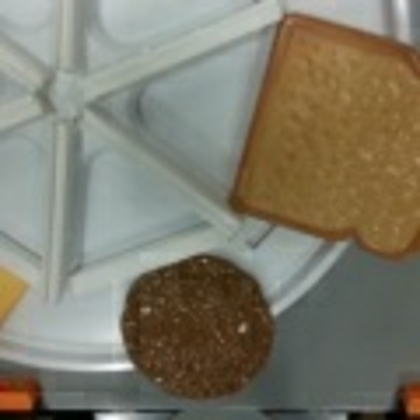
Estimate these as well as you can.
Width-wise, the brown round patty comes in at 72mm.
